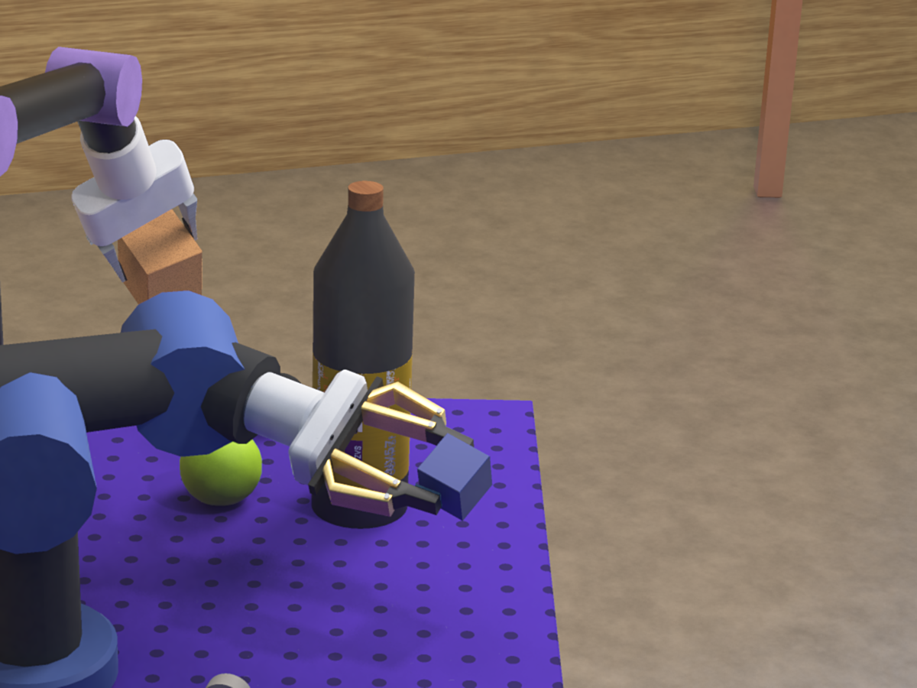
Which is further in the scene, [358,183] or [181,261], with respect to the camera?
[181,261]

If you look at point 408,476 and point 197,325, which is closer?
point 197,325

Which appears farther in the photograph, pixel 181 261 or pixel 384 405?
pixel 181 261

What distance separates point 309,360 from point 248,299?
0.917 ft

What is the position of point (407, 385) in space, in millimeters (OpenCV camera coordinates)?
(-45, 37, 2024)

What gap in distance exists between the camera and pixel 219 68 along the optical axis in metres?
4.72

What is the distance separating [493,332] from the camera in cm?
418.6

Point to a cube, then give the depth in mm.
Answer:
(456, 475), 1816 mm

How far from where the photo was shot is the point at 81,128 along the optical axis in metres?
2.13

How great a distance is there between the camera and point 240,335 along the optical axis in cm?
413.6

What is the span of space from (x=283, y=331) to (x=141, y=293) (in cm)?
180.9

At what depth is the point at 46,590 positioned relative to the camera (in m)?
1.76

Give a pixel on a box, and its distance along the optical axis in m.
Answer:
(160,258), 2.321 m

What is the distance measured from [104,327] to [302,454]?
2.37 m

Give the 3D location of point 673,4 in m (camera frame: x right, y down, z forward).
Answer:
(0.469, -0.741, 5.009)

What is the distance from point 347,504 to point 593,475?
6.250 ft

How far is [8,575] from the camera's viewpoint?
1746 mm

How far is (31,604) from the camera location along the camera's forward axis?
5.765 ft

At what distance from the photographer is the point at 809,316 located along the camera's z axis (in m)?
4.29
